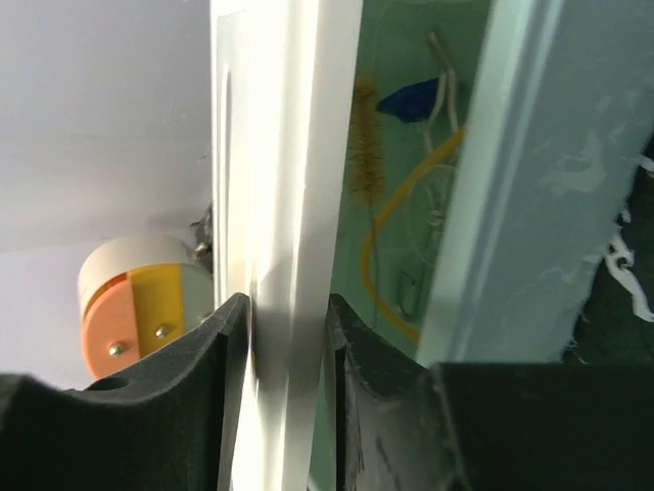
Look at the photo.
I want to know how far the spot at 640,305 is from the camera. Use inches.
It's roughly 9.2in from the lens.
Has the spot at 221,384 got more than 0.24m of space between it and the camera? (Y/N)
N
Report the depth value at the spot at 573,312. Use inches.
It's 9.9in away.
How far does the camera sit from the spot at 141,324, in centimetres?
It's about 69.2cm away.
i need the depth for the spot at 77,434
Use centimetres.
4.5cm.
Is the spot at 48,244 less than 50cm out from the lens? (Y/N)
N
